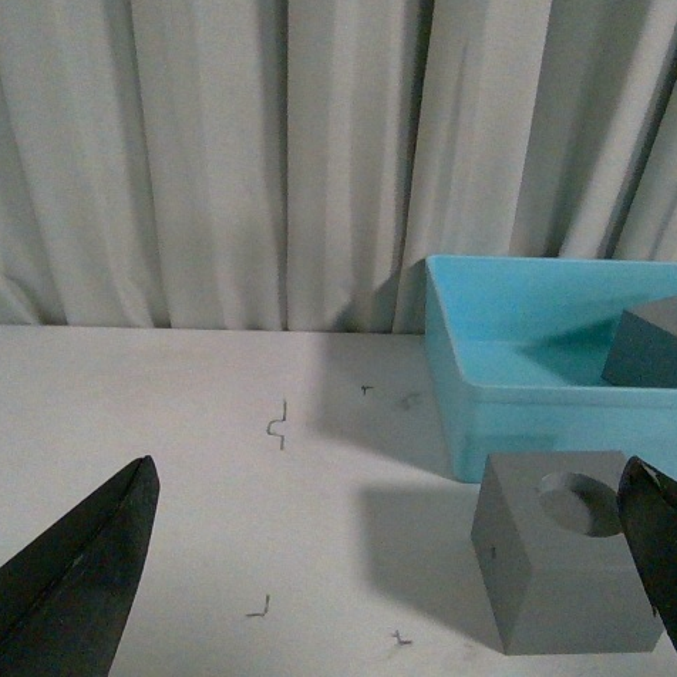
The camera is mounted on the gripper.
To aim straight at the round-recess cube at [563, 568], how far up or down in the tool frame should the gripper travel? Answer in centimetres. Round it. Just the number. Positive means up.
=> -18
Does the TCP fall short of the round-recess cube at [563, 568] after 5 cm along its heading?
=> Yes
Which way to the round-recess cube at [563, 568] from the tool tip, left or right?
=> right
